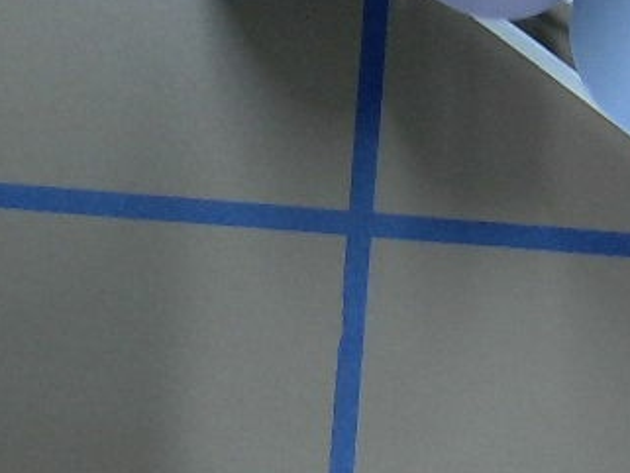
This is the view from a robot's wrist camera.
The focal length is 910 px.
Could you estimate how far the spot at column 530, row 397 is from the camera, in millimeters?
372 mm

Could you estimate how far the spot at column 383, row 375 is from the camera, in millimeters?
371 mm

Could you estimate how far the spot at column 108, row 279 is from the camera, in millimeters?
371 mm

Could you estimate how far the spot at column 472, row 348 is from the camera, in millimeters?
374 mm

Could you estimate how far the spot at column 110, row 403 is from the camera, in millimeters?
364 mm

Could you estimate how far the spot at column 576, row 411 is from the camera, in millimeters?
372 mm

